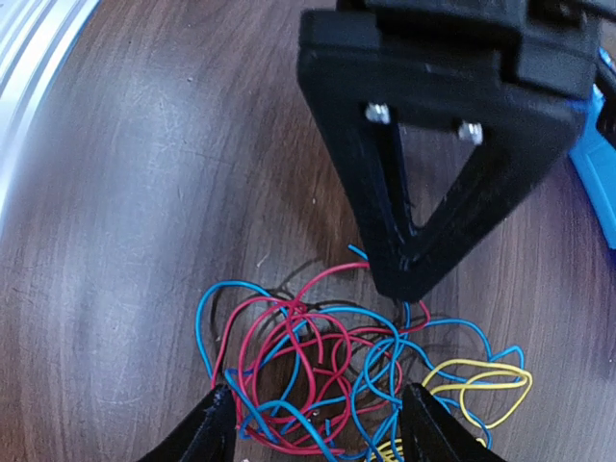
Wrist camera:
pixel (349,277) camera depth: 15.7 cm
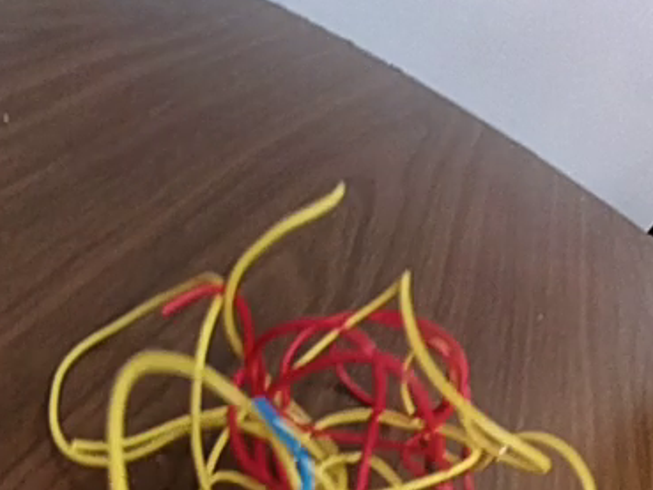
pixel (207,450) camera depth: 13.7 cm
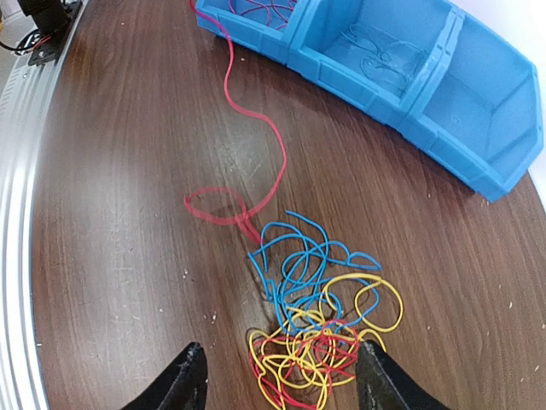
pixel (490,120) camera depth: 36.8 cm
